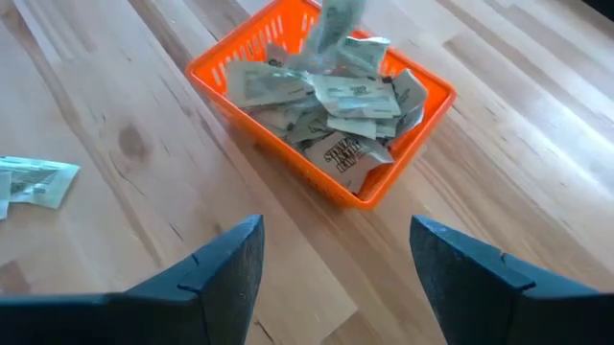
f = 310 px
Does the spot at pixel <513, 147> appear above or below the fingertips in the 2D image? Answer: above
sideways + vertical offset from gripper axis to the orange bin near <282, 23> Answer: 1.3 inches left, 3.2 inches up
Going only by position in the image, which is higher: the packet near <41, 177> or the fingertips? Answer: the packet near <41, 177>
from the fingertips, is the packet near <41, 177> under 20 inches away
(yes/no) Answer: yes
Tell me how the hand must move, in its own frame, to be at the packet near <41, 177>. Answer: 8.2 inches left, 1.1 inches down, 4.6 inches forward
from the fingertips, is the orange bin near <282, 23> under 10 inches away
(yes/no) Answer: yes
